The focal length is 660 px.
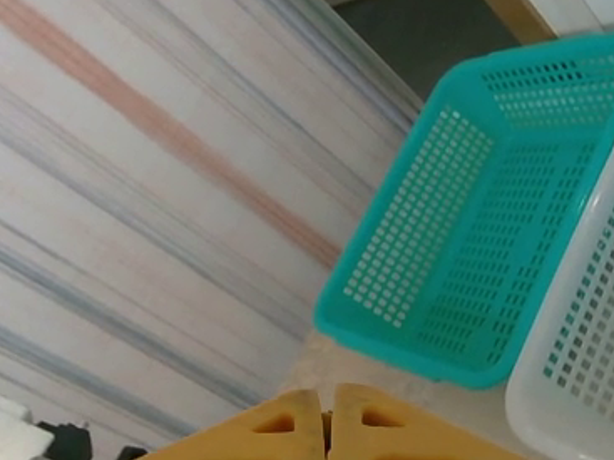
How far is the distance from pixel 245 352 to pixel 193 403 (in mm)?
92

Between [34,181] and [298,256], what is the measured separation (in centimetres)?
35.7

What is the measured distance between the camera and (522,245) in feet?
2.184

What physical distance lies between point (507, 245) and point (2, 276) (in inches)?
21.41

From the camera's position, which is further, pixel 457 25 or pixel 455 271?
pixel 457 25

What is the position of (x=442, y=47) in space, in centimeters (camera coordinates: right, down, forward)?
(56.9, -76.4, 270.0)

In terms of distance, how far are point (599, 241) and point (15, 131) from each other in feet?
1.962

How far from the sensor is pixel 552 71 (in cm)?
65.4

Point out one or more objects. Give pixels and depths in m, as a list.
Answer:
- wall (47, 119): 0.738 m

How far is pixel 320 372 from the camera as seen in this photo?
0.799m

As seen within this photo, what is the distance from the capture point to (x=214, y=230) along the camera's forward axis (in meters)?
0.855

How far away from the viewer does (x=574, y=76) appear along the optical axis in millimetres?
640

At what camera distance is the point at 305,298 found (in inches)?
36.73

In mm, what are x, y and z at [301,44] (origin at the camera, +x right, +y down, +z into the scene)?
(-7, -254, 887)

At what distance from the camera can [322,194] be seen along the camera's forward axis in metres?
0.932

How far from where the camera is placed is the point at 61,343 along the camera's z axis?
0.771 meters

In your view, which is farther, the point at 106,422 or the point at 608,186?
the point at 106,422

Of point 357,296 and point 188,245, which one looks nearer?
point 357,296
